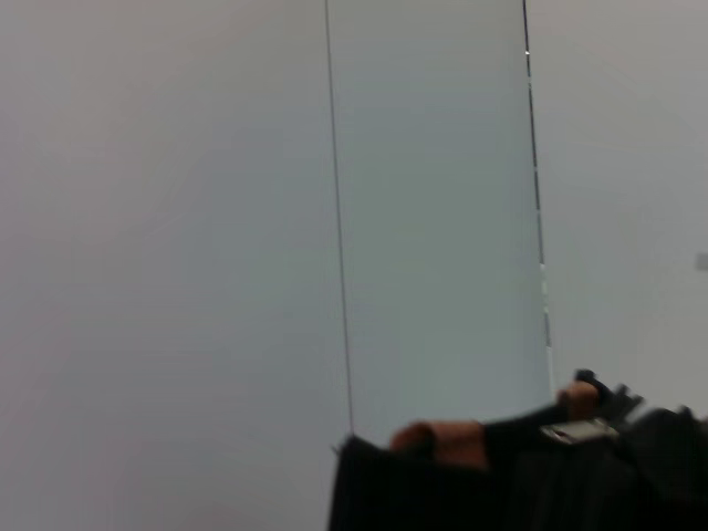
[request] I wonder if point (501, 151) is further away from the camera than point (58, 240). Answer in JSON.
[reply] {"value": true}
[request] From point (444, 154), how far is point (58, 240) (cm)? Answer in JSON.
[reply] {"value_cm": 44.1}
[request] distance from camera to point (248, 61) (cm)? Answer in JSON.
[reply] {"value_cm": 53.0}
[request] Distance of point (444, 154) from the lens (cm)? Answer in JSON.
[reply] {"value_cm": 73.1}
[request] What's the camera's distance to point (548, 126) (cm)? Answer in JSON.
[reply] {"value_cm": 89.0}
